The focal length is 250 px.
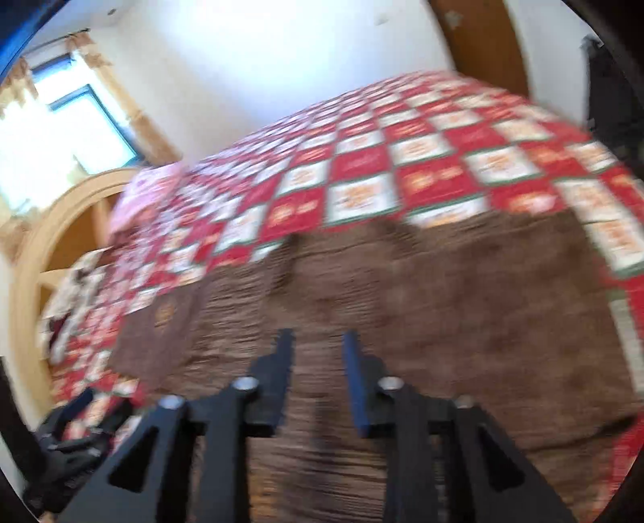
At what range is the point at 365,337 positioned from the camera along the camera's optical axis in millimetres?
163

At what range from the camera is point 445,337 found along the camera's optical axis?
0.435 feet

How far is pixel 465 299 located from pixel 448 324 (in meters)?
0.020

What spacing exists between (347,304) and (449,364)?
3.51 inches

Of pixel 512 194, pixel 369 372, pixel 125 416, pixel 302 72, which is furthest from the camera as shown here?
pixel 302 72

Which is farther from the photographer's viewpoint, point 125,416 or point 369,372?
point 125,416

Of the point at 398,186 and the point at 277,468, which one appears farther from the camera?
the point at 398,186

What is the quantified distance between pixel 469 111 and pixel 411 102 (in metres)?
0.180

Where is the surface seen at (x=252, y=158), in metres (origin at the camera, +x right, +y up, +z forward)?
(-0.195, 0.360, 0.685)

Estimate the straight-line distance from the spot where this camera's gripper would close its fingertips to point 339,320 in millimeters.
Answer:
56

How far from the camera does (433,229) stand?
0.189 meters

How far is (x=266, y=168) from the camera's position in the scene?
517 mm

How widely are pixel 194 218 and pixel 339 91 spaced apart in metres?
1.632

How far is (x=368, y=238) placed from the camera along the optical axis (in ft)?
0.746

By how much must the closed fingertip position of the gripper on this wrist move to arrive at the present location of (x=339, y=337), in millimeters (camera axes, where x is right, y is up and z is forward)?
(16, -8, 44)

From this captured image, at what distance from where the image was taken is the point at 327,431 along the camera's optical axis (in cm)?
13.2

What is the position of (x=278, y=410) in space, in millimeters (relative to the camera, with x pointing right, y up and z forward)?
(-12, -42, 69)

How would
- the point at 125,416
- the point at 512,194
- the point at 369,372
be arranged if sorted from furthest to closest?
the point at 512,194 > the point at 125,416 > the point at 369,372

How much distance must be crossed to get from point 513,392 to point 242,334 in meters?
0.215

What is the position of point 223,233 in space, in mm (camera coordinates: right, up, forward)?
(-152, 68, 386)

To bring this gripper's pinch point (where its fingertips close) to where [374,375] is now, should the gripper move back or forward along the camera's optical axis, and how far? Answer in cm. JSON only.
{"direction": "back", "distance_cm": 4.8}

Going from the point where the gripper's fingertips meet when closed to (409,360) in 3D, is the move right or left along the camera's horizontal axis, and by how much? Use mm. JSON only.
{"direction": "right", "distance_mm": 56}

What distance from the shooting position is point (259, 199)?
40.1 centimetres

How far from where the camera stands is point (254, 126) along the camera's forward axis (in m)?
1.737

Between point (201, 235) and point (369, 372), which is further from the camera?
point (201, 235)

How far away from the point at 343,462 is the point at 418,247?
163 mm

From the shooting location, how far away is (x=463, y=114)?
322mm
